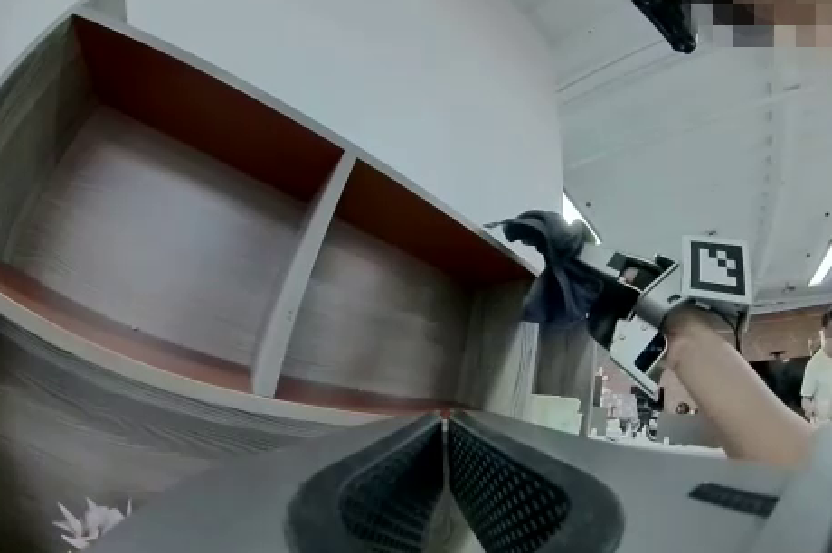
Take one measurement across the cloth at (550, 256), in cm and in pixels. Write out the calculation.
Actual size: about 14.8 cm
Edges: (533, 210), (574, 322)
Size in pixels = sqrt((574 - 533)^2 + (322 - 210)^2) = 119 px
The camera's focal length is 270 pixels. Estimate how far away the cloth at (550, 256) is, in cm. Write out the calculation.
Distance = focal length * actual size / size in pixels = 270 * 14.8 / 119 = 33.6 cm
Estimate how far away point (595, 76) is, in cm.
142.0
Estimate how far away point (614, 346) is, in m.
0.233
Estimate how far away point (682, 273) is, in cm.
19.7
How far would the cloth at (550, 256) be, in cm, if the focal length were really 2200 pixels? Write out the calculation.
Distance = focal length * actual size / size in pixels = 2200 * 14.8 / 119 = 273.6 cm
